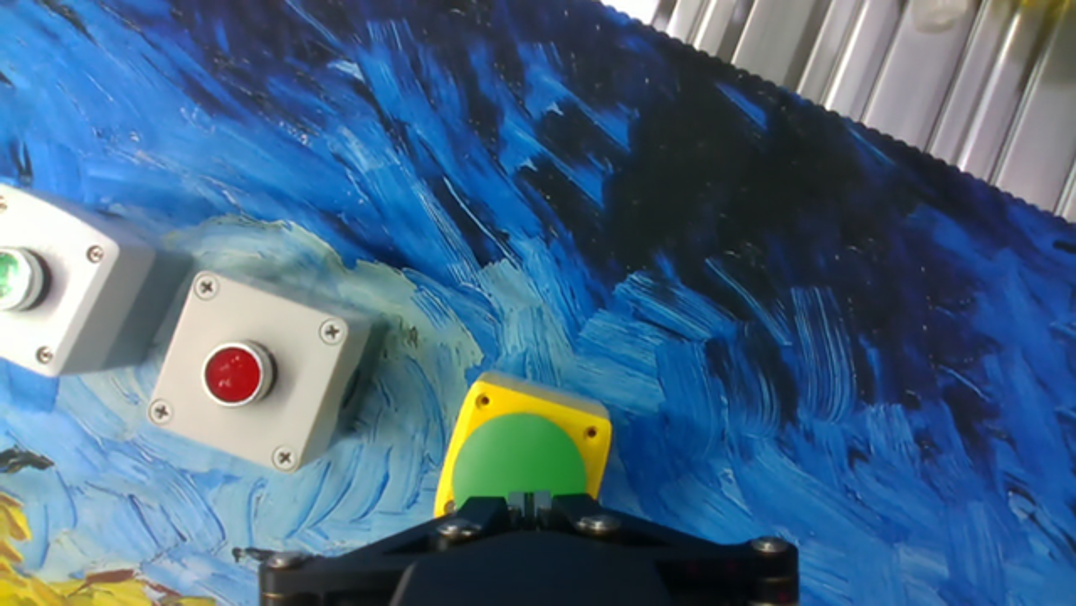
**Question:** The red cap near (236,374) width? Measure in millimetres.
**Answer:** It's about 24 mm across.

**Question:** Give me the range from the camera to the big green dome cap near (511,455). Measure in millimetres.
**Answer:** It's roughly 337 mm from the lens.

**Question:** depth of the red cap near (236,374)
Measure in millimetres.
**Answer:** The red cap near (236,374) sits about 329 mm away.

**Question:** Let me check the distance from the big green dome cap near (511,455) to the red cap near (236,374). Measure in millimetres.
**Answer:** About 125 mm, straight-line.

